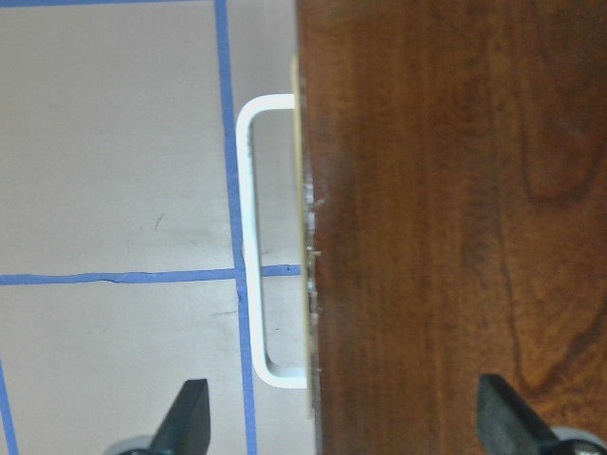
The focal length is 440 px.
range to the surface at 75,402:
17.1 inches
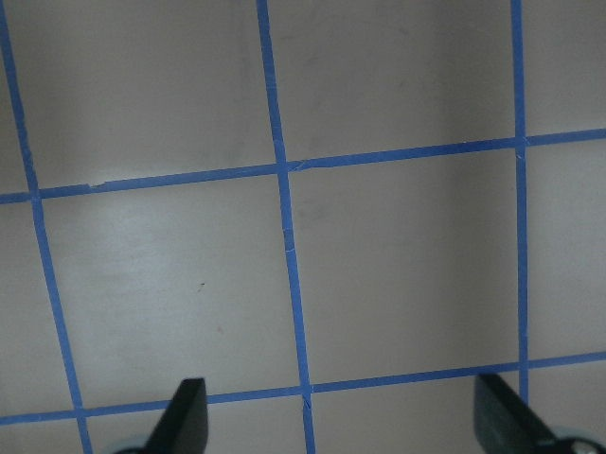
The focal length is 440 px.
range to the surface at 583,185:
17.7 inches
